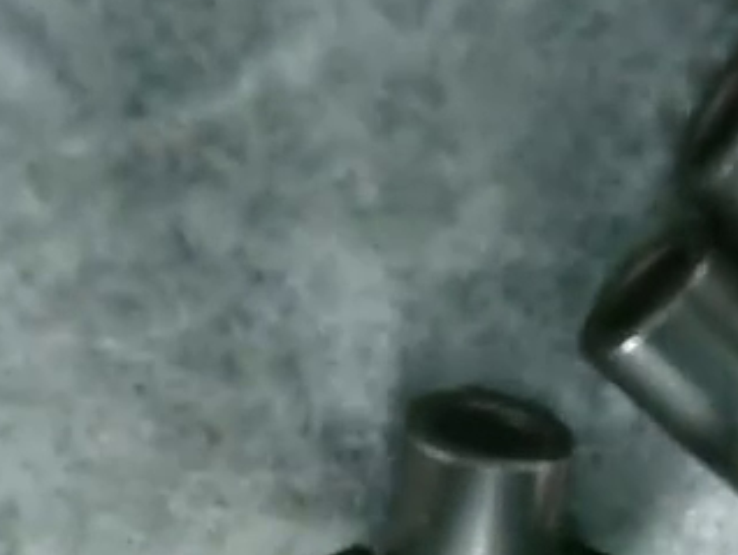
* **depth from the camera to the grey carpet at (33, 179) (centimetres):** 11
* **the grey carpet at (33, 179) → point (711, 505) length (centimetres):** 8
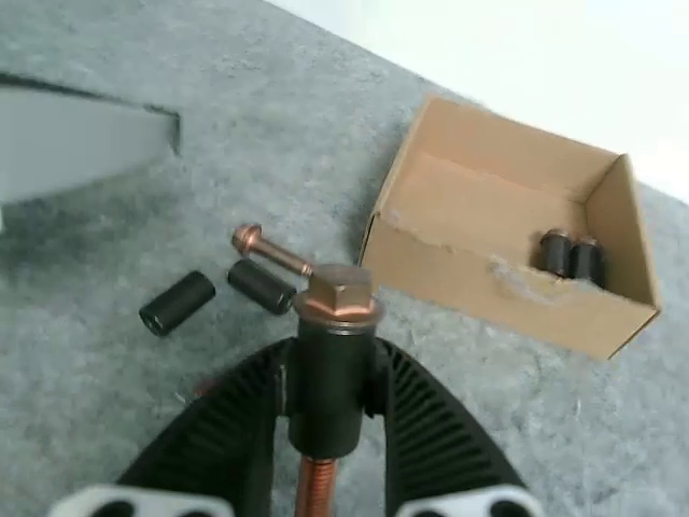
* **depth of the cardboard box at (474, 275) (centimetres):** 25
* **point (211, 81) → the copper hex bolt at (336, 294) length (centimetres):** 36
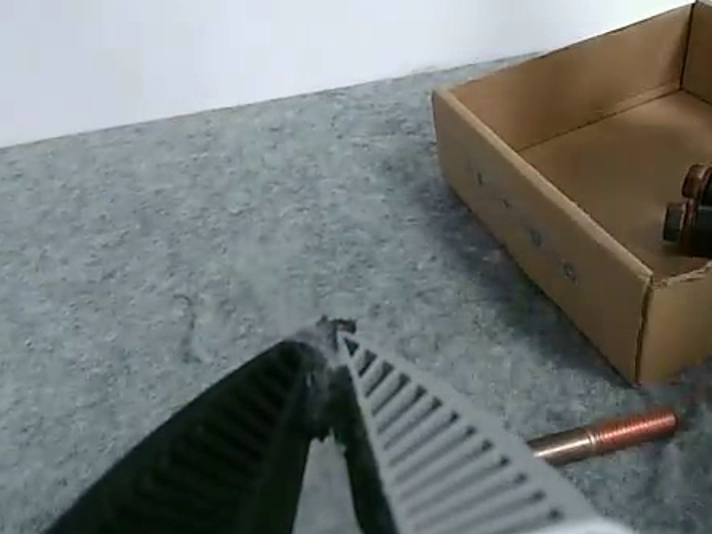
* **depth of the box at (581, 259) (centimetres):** 24
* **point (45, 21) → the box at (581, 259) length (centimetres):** 35
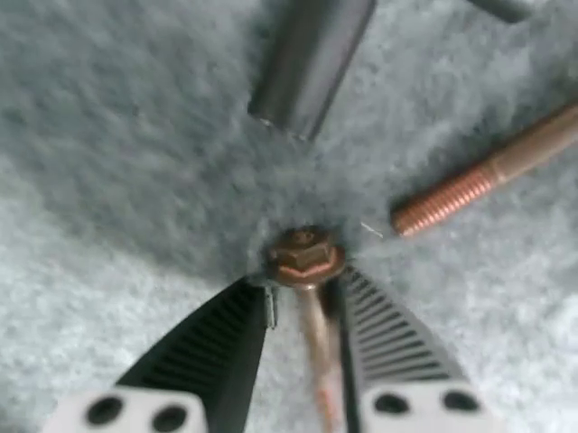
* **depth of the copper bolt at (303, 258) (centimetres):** 11
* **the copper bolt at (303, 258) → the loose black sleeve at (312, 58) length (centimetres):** 5
